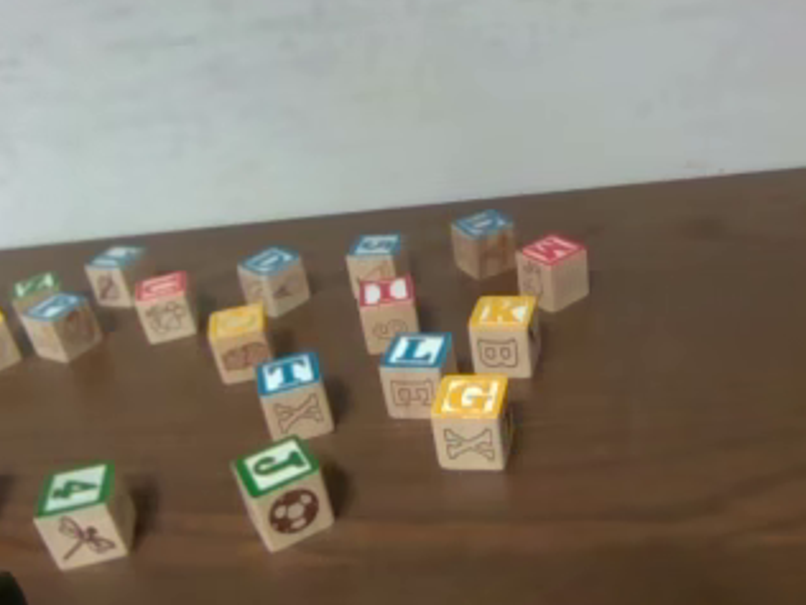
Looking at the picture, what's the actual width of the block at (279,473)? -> about 3.2 cm
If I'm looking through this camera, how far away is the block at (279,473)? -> about 33.1 cm
